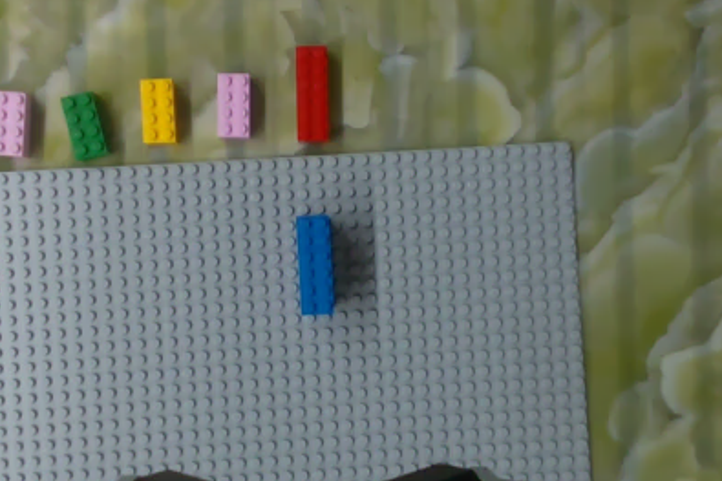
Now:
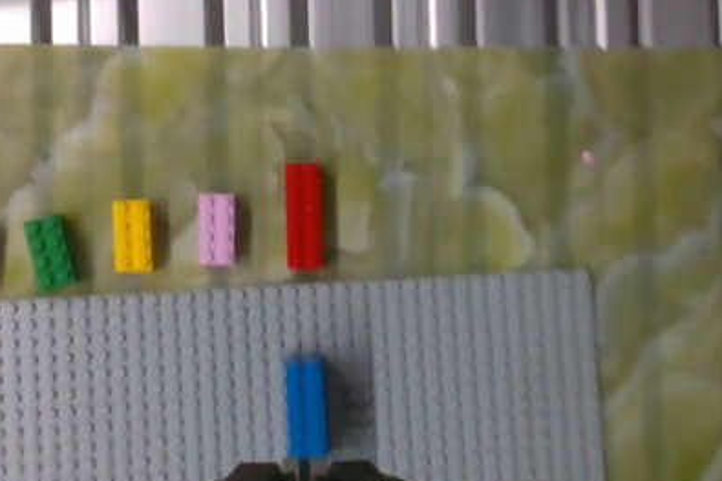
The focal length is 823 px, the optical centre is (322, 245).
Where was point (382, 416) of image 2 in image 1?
[384, 274]
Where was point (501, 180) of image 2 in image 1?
[492, 63]
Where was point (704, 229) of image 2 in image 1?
[675, 106]
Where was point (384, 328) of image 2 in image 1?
[385, 195]
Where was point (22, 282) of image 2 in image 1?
[60, 153]
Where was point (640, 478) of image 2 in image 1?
[615, 329]
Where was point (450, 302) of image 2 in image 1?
[444, 172]
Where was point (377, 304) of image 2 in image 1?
[378, 173]
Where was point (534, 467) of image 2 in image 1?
[520, 319]
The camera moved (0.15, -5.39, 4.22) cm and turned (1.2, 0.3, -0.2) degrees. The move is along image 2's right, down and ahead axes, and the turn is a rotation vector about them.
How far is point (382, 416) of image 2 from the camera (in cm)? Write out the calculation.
In image 1: (384, 274)
Lens distortion: small
With the camera's turn undone = (384, 274) rotated by (-1.2, -0.3, 0.2) degrees = (380, 291)
Shift in y = 291 − 416 = -125 px
Pixels from centre = 291 − 245 = 46 px
Depth = (focal length × move down − pixels from centre × move ahead) ÷ shift = (823 × (-5.39) − 46 × 4.22) ÷ (-125) = (-4435.97 − 194.12) ÷ (-125) = -4630.09 ÷ (-125) = 37.0 cm
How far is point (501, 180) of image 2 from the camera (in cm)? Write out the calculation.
In image 1: (492, 63)
Lens distortion: small
With the camera's turn undone = (492, 63) rotated by (-1.2, -0.3, 0.2) degrees = (487, 82)
Shift in y = 82 − 180 = -98 px
Pixels from centre = 82 − 245 = -163 px
Depth = (focal length × move down − pixels from centre × move ahead) ÷ shift = (823 × (-5.39) − (-163) × 4.22) ÷ (-98) = (-4435.97 − (-687.86)) ÷ (-98) = -3748.11 ÷ (-98) = 38.2 cm
